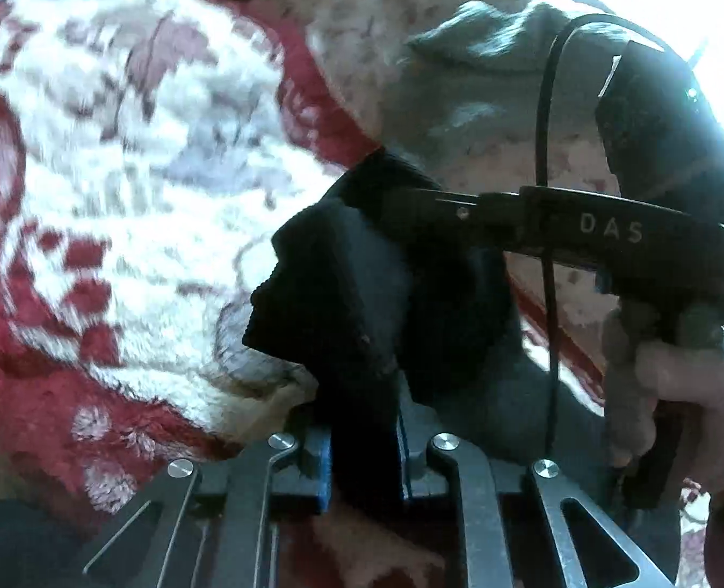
**Question:** I want to know how far point <141, 152> is from the camera. (Unit: meters)
**Answer:** about 0.208 m

**Question:** Can you estimate how far point <141, 152> is from point <211, 68>, in meters?
**Answer:** about 0.121 m

**Question:** In this picture, how far from the camera is point <219, 117>, in meters?
**Answer:** about 0.276 m

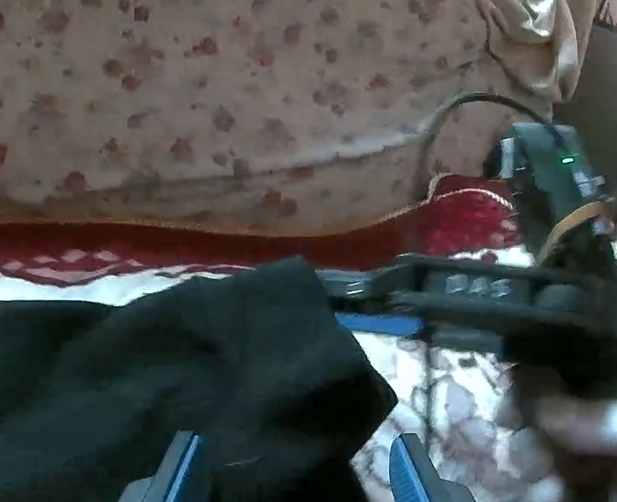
**Question:** I want to know how far point <553, 186> is from the camera. (Unit: meters)
**Answer:** about 0.164 m

**Question:** Can you estimate how far point <602, 360> is from point <406, 120>, in meters?
**Answer:** about 0.511 m

**Question:** In this picture, how far from the camera is point <559, 92>, in meters?
**Answer:** about 0.684 m

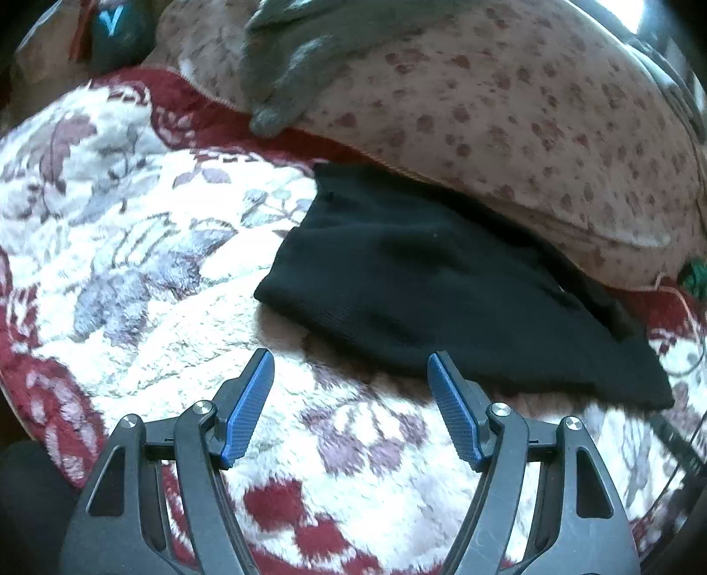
**Question:** I want to know how far point <245, 266> is from the camera. (Unit: meters)
**Answer:** about 0.176 m

**Question:** Can you estimate how far point <545, 245> is from point <295, 139>, in meters?
**Answer:** about 0.369 m

**Question:** In this picture, how far from the camera is point <290, 73>, in meters?
**Answer:** about 0.293 m

